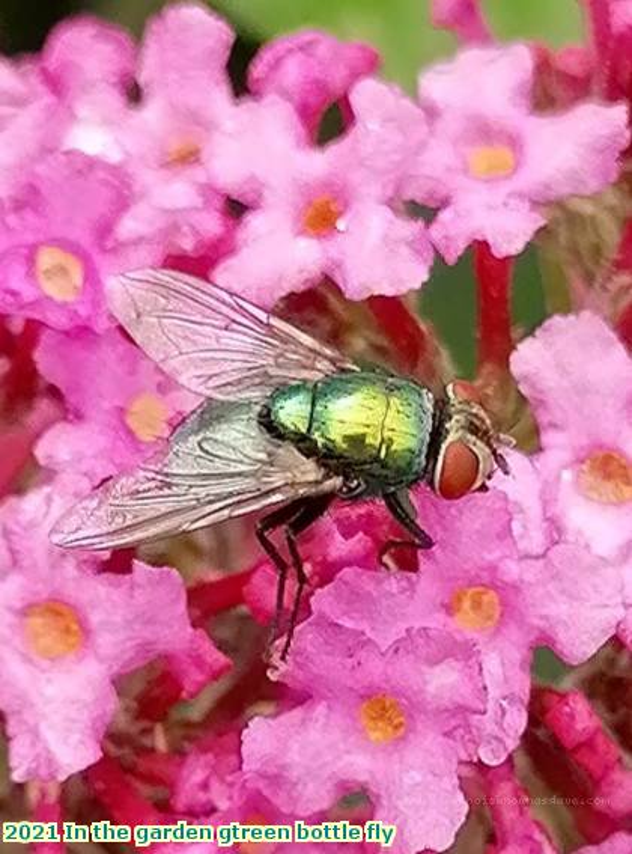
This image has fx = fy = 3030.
**Find the depth of pixel (83,76). I need it in cm.**
It's 9.4cm away.

**Guess how far the magenta flower at (486,603) is from the lens. I need it in cm.**
Estimated at 8.1cm.

**Please report the distance between the lens and the fly at (276,433). I need it in cm.**
Maybe 8.0cm.

**Say how far pixel (402,658) is from pixel (557,393). I need it in cm.**
About 0.9cm.

**How far would I have to move to get from the magenta flower at (486,603) to the fly at (276,433) in a straight line? I need it in cm.**
~0.7cm

